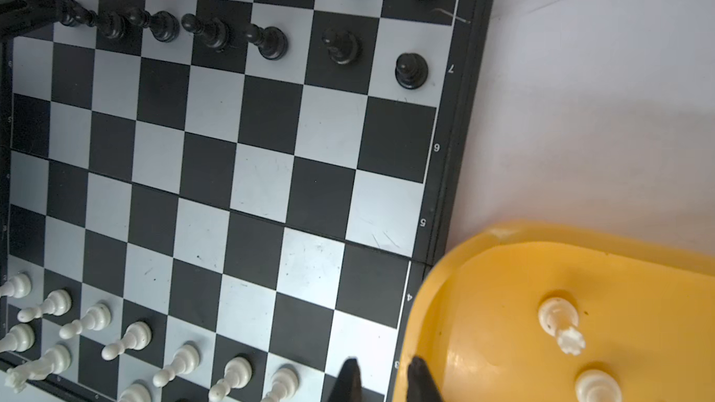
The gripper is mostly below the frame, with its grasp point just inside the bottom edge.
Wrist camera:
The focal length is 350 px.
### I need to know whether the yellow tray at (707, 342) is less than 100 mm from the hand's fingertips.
No.

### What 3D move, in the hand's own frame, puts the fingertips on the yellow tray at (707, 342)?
154 mm right, 50 mm down, 50 mm forward.

